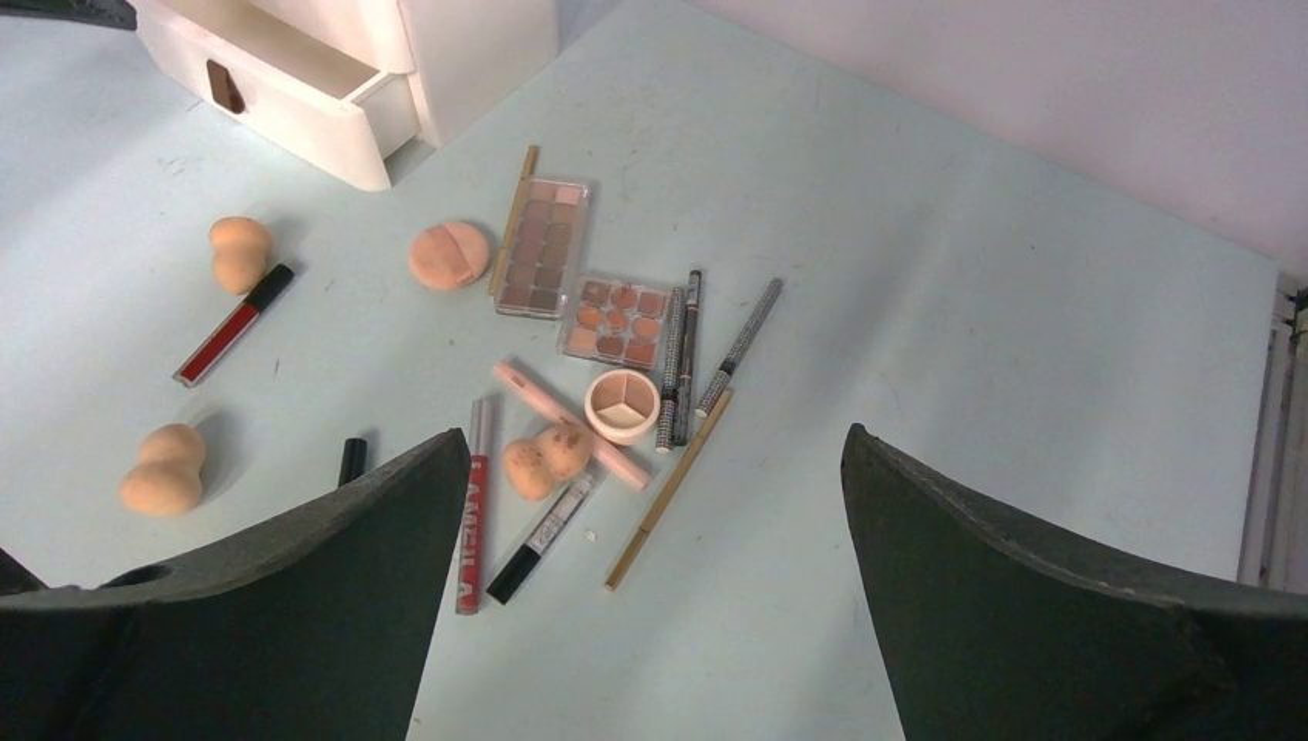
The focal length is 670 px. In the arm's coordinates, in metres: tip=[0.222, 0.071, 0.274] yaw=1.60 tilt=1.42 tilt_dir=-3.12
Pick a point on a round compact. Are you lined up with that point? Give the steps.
Round compact: at (619, 394)
Spot straight below the gripper: (621, 633)
Offset right in the image ≈ -0.006 m
Offset up in the image ≈ 0.146 m
Image right, in the arm's axes = (cos(yaw), sin(yaw)) = (cos(1.60), sin(1.60)) = (-0.029, 1.000)
Image up, in the arm's axes = (-sin(yaw), cos(yaw)) = (-1.000, -0.029)
Move = offset right · image right + offset up · image up = -0.006 · (-0.029, 1.000) + 0.146 · (-1.000, -0.029) = (-0.146, -0.010) m
New position = tip + move = (0.222, 0.071) + (-0.146, -0.010) = (0.076, 0.061) m
Distance to move = √((-0.146)² + (-0.010)²) = 0.146 m
Lined up (within 0.02 m)? 0.146 ≥ 0.02, so no
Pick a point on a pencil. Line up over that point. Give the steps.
Pencil: at (719, 408)
Spot straight below the gripper: (621, 633)
Offset right in the image ≈ 0.062 m
Offset up in the image ≈ 0.143 m
Image right, in the arm's axes = (cos(yaw), sin(yaw)) = (cos(1.60), sin(1.60)) = (-0.029, 1.000)
Image up, in the arm's axes = (-sin(yaw), cos(yaw)) = (-1.000, -0.029)
Move = offset right · image right + offset up · image up = 0.062 · (-0.029, 1.000) + 0.143 · (-1.000, -0.029) = (-0.145, 0.058) m
New position = tip + move = (0.222, 0.071) + (-0.145, 0.058) = (0.077, 0.129) m
Distance to move = √((-0.145)² + 0.058²) = 0.156 m
Lined up to begin with (within 0.02 m)? 0.156 ≥ 0.02, so no
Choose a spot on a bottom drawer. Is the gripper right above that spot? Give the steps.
Bottom drawer: at (329, 107)
Spot straight below the gripper: (621, 633)
Offset right in the image ≈ -0.217 m
Offset up in the image ≈ 0.334 m
Image right, in the arm's axes = (cos(yaw), sin(yaw)) = (cos(1.60), sin(1.60)) = (-0.029, 1.000)
Image up, in the arm's axes = (-sin(yaw), cos(yaw)) = (-1.000, -0.029)
Move = offset right · image right + offset up · image up = -0.217 · (-0.029, 1.000) + 0.334 · (-1.000, -0.029) = (-0.328, -0.227) m
New position = tip + move = (0.222, 0.071) + (-0.328, -0.227) = (-0.106, -0.156) m
Distance to move = √((-0.328)² + (-0.227)²) = 0.399 m
Lined up (within 0.02 m)? 0.399 ≥ 0.02, so no
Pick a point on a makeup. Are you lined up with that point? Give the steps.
Makeup: at (256, 301)
Spot straight below the gripper: (621, 633)
Offset right in the image ≈ -0.260 m
Offset up in the image ≈ 0.212 m
Image right, in the arm's axes = (cos(yaw), sin(yaw)) = (cos(1.60), sin(1.60)) = (-0.029, 1.000)
Image up, in the arm's axes = (-sin(yaw), cos(yaw)) = (-1.000, -0.029)
Move = offset right · image right + offset up · image up = -0.260 · (-0.029, 1.000) + 0.212 · (-1.000, -0.029) = (-0.204, -0.266) m
New position = tip + move = (0.222, 0.071) + (-0.204, -0.266) = (0.018, -0.195) m
Distance to move = √((-0.204)² + (-0.266)²) = 0.335 m
Lined up (within 0.02 m)? 0.335 ≥ 0.02, so no
